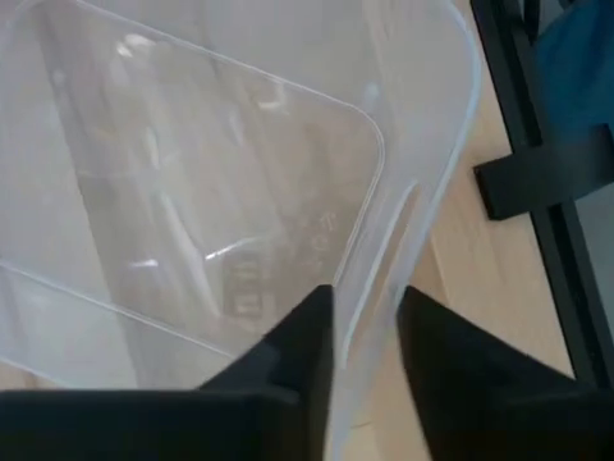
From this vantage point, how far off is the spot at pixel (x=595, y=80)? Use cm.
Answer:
Approximately 18.0cm.
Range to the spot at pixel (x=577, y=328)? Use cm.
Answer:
Approximately 17.7cm.
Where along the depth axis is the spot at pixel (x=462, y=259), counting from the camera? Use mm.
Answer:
Approximately 179mm.
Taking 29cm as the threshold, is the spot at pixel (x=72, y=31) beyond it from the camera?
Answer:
No.
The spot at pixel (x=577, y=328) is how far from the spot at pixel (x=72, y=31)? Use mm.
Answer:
Approximately 258mm.
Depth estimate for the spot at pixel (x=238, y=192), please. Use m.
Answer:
Approximately 0.183m.
